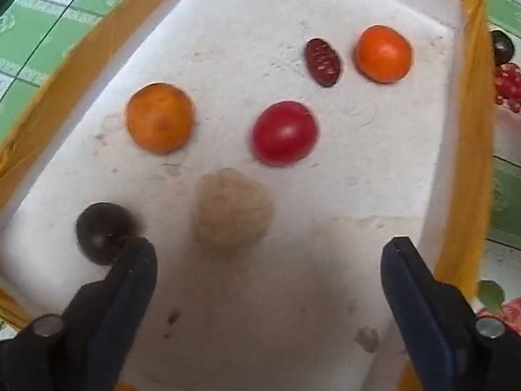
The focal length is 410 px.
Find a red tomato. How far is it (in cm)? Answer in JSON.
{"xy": [286, 129], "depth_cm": 18.6}
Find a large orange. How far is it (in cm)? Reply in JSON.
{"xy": [159, 117], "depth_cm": 17.3}
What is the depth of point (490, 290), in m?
0.192
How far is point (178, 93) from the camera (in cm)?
18.1
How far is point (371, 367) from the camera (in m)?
0.158
